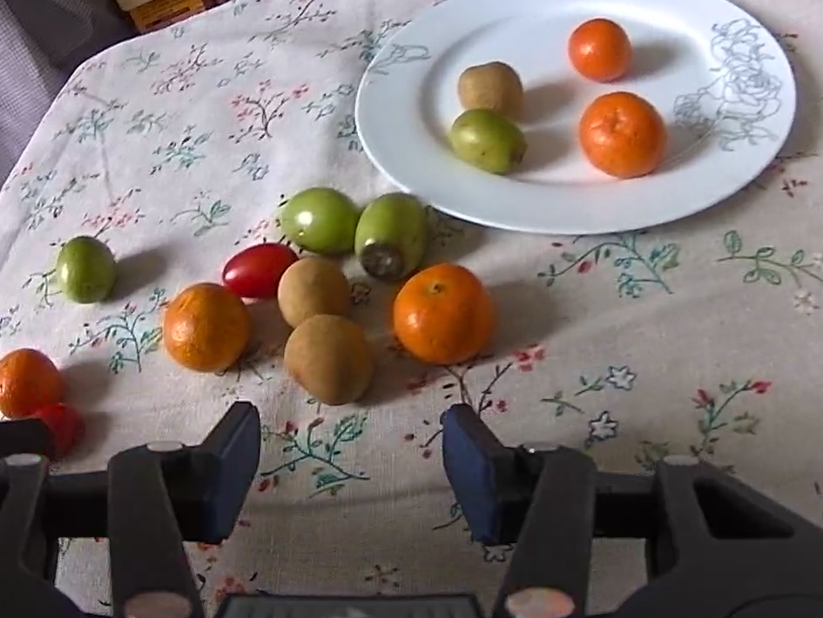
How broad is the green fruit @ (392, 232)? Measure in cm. 2.6 cm or so.
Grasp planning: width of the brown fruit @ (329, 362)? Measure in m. It measures about 0.029 m.
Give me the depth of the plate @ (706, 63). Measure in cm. Estimated at 26.1 cm.
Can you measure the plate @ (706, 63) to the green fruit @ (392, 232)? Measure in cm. Best guess: 17.7 cm.
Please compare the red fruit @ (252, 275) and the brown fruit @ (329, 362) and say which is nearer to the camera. The brown fruit is nearer.
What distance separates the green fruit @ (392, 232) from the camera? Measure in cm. 22.9 cm, roughly.
